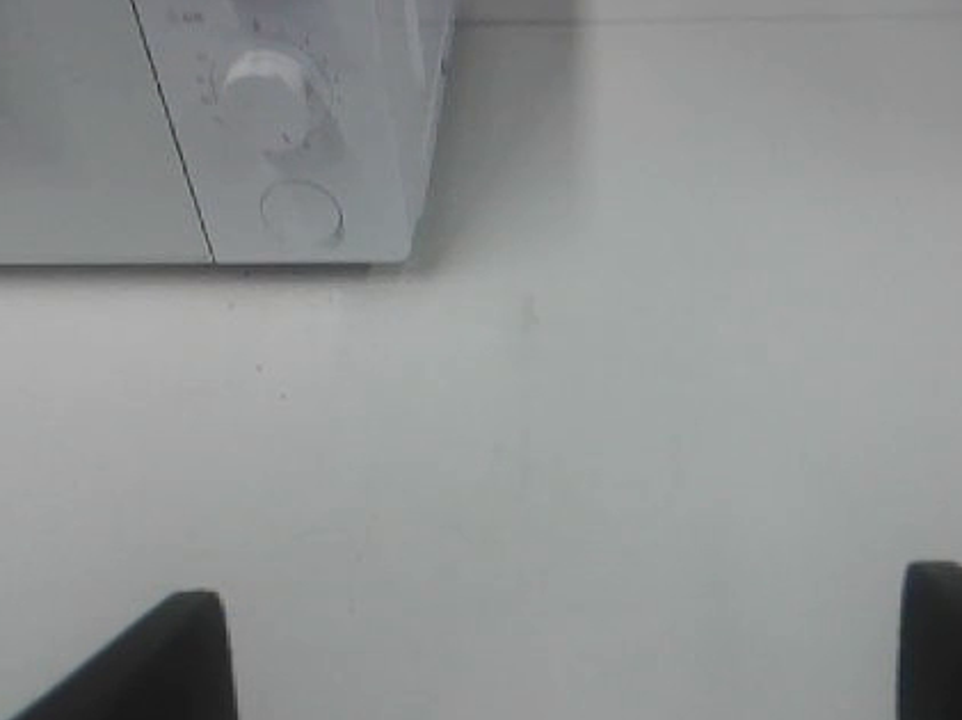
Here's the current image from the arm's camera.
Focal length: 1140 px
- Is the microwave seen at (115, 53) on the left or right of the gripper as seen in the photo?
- left
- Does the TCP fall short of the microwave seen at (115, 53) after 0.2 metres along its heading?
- yes
